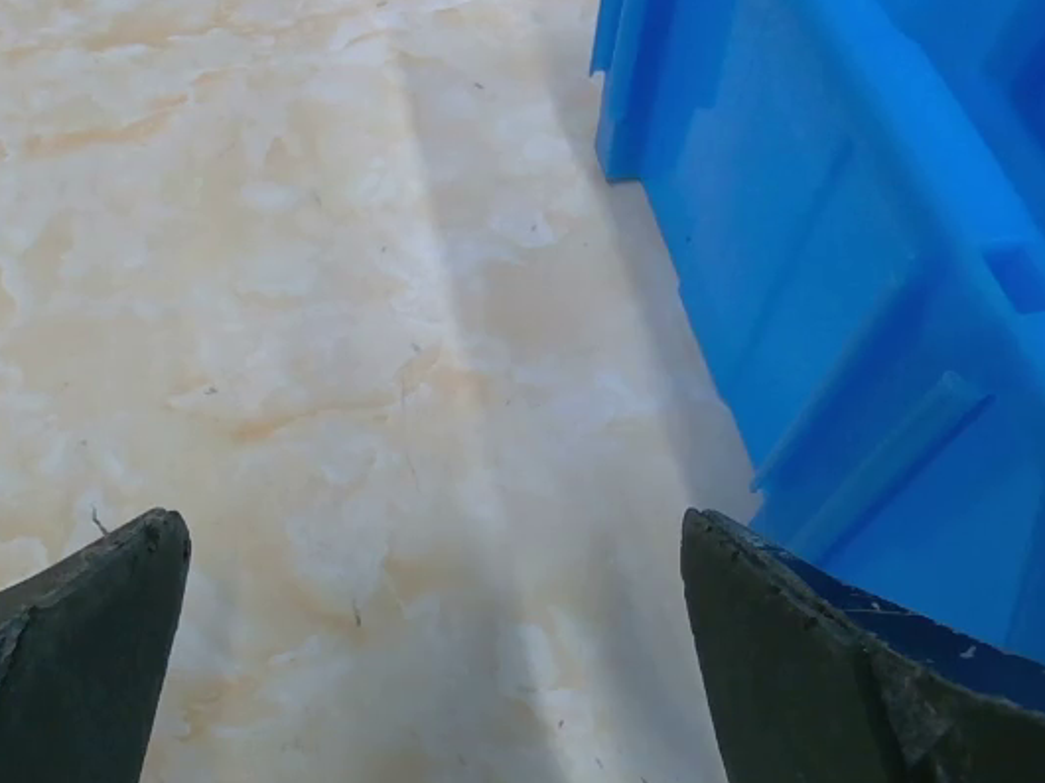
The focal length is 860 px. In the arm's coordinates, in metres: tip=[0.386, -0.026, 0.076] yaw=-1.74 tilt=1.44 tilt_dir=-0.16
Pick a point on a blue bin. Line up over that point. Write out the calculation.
Blue bin: at (929, 135)
Spot straight below the gripper: (445, 641)
Error right in the image ≈ 0.075 m
Error up in the image ≈ 0.035 m
Image right, in the arm's axes = (cos(yaw), sin(yaw)) = (cos(-1.74), sin(-1.74)) = (-0.168, -0.986)
Image up, in the arm's axes = (-sin(yaw), cos(yaw)) = (0.986, -0.168)
Move = error right × image right + error up × image up = 0.075 × (-0.168, -0.986) + 0.035 × (0.986, -0.168) = (0.022, -0.080) m
Goal = tip + move = (0.386, -0.026) + (0.022, -0.080) = (0.408, -0.106) m
Distance to move = √(0.022² + (-0.080)²) = 0.083 m
Lined up before moving (within 0.02 m)? 0.083 ≥ 0.02, so no
